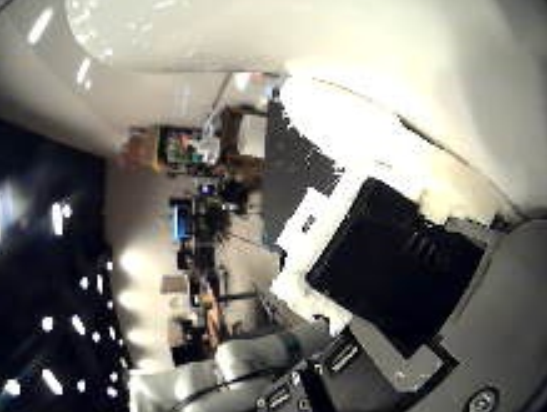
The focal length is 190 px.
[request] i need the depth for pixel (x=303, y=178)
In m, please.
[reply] Around 0.551 m.
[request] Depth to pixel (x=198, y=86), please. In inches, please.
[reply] Around 44.6 in.
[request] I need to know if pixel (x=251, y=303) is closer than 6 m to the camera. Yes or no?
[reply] Yes.
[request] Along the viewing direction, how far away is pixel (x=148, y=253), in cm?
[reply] Around 537.3 cm.
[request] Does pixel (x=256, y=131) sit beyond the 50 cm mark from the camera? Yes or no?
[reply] Yes.
